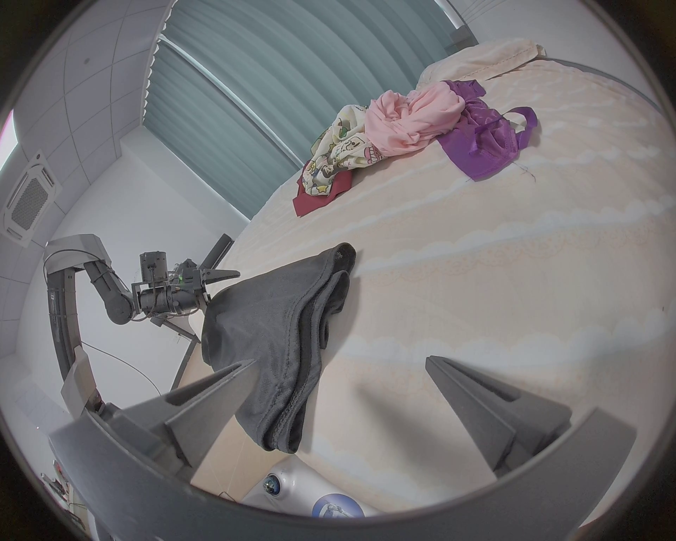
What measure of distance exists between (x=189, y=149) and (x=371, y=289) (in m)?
3.118

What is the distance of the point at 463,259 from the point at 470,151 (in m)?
0.148

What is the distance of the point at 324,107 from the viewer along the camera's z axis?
47.54 inches

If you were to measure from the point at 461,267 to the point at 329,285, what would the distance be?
104mm

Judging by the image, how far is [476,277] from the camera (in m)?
0.099

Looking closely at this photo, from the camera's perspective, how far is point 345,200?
316mm

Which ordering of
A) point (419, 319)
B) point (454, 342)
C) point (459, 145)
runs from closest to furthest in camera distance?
point (454, 342) → point (419, 319) → point (459, 145)

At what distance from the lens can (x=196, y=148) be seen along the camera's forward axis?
5.770 feet

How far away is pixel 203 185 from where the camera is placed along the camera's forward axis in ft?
7.352

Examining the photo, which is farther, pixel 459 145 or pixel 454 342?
pixel 459 145

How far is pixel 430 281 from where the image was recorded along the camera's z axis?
0.397 feet

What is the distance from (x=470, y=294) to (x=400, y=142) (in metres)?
0.273

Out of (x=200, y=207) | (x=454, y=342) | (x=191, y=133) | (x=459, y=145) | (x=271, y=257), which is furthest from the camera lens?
(x=200, y=207)

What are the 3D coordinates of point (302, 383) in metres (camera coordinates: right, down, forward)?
(-0.028, 0.090, 0.132)

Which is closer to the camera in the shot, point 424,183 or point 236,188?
point 424,183

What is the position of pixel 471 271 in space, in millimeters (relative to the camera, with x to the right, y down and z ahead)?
(88, 0, 103)

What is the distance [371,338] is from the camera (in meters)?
0.126

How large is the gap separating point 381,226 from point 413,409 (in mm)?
175

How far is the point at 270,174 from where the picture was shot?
1.955m

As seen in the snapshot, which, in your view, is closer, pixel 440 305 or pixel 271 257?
pixel 440 305

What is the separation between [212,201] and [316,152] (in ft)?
9.423

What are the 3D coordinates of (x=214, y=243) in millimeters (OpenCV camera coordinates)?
(-1863, -409, 2428)

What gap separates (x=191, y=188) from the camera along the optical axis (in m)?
2.120
